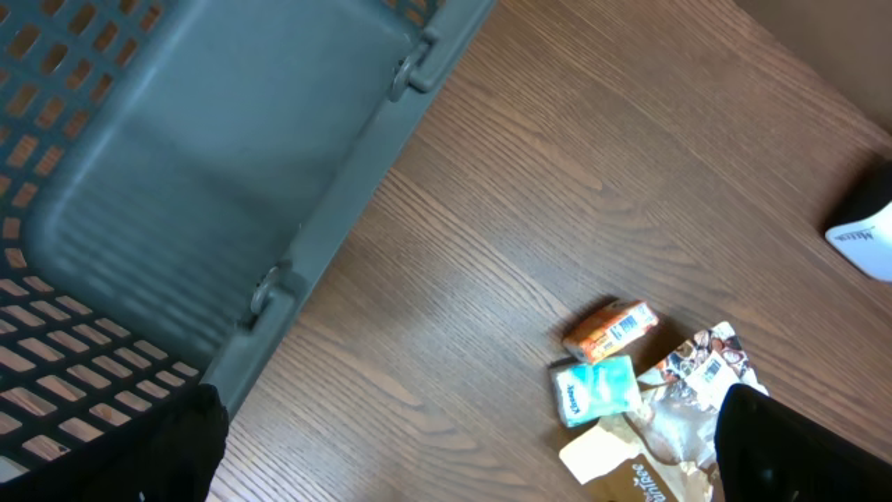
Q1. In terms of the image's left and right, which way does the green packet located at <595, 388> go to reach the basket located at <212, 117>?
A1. left

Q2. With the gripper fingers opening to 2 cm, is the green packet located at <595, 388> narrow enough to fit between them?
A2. no

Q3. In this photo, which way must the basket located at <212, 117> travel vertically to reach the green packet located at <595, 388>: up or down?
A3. down

